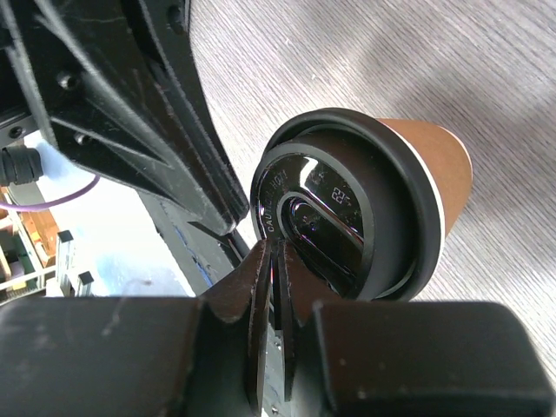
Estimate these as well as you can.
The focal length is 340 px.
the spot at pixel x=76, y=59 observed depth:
11.8 centimetres
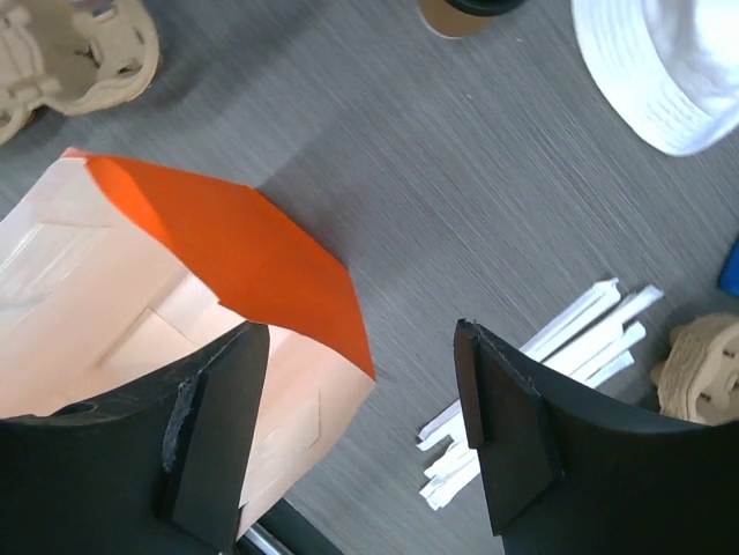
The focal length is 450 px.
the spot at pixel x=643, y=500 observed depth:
5.6 centimetres
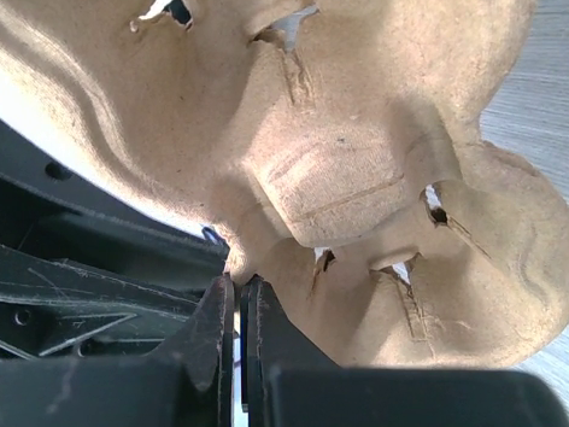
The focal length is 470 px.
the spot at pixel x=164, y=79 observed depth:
12.0 centimetres
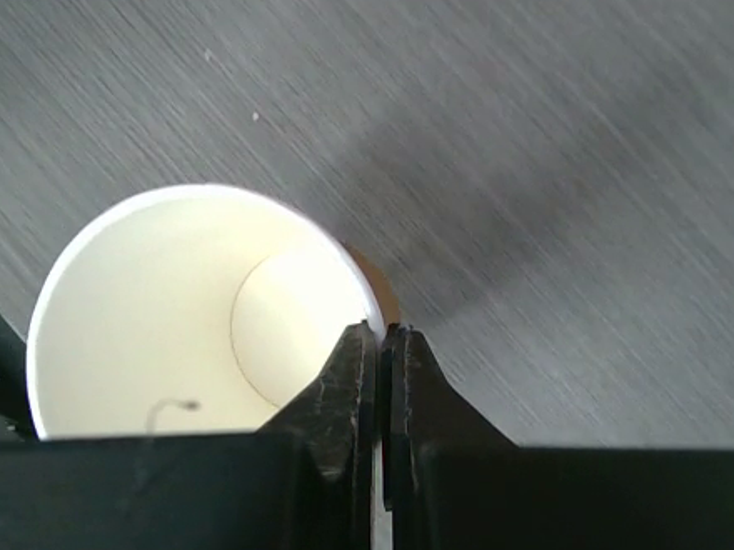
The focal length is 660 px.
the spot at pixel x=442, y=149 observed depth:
27.5 centimetres
